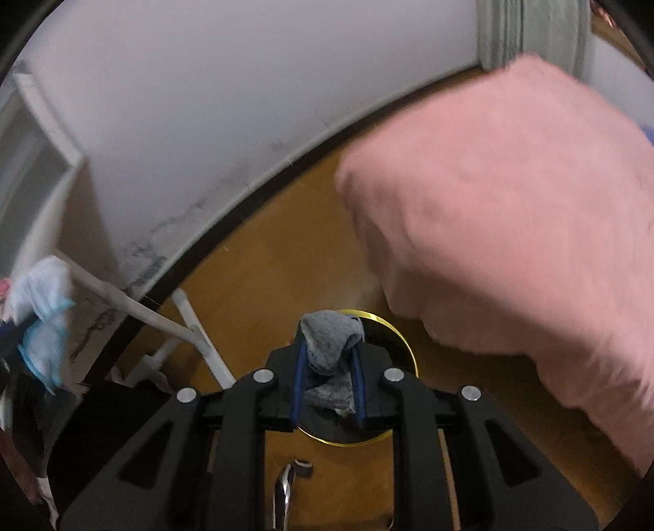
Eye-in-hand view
Query: Length of the straight line joining the spot at x=302, y=283 and the grey cloth at x=331, y=336? Measure in inches.
Result: 27.4
Query: Depth-wise, the spot at x=302, y=283 or the grey cloth at x=331, y=336: which comes first?
Result: grey cloth at x=331, y=336
Query: The spot at x=435, y=461 or the spot at x=166, y=314: which one is farther away from the camera?
Result: spot at x=166, y=314
Query: How far does the spot at x=517, y=277 lie from the point of view of this shot? Measure in inches.
Result: 9.9
